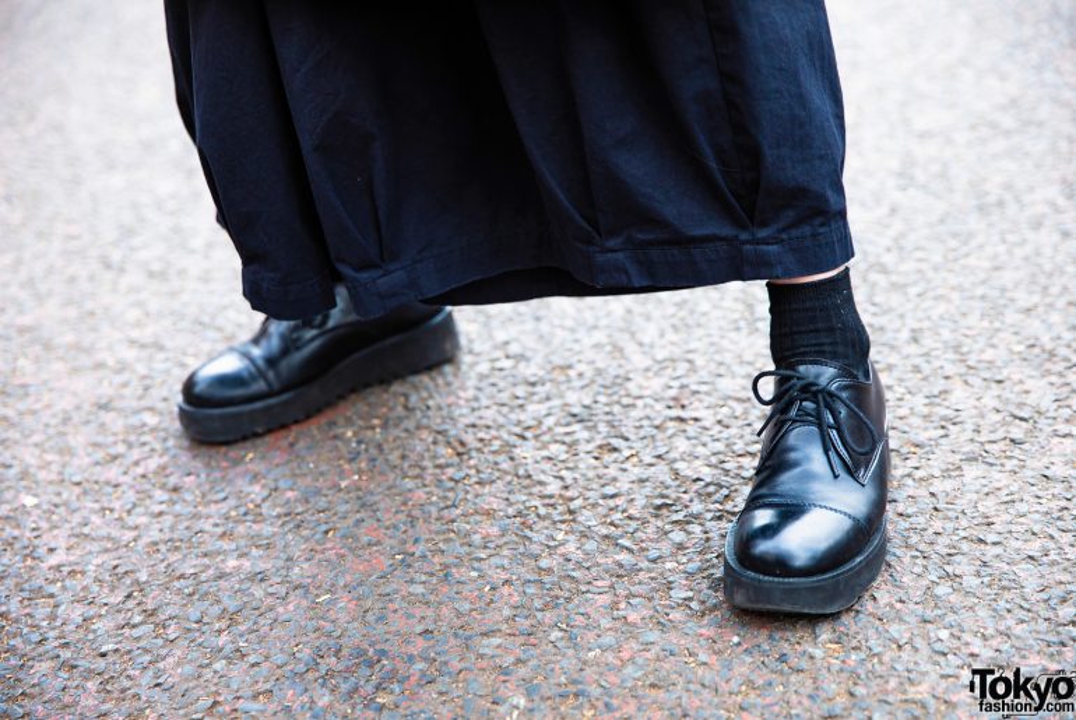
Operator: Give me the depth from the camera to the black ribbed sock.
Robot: 109.7 cm
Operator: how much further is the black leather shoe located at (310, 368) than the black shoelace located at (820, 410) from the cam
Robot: 25.3 cm
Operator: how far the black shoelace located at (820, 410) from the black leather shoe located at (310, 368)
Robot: 45.8 cm
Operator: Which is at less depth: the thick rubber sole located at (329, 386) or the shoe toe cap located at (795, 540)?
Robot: the shoe toe cap
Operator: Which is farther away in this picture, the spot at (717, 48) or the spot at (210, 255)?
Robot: the spot at (210, 255)
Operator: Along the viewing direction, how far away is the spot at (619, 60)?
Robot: 102.8 cm
